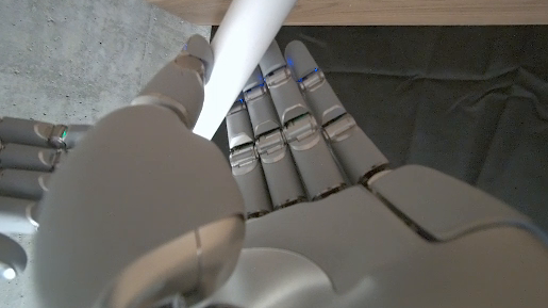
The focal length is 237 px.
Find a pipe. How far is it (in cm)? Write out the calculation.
Pixel: (247, 21)
Opposite edges: (223, 18), (268, 45)
Size in the image = √((268 − 223)² + (45 − 18)²) = 52 px
True size ≈ 2.3 cm
Distance = focal length × true size / size in the image = 237 × 2.3 / 52 = 10.5 cm
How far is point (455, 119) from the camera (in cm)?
37.5
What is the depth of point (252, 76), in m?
0.132
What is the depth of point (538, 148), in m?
0.314
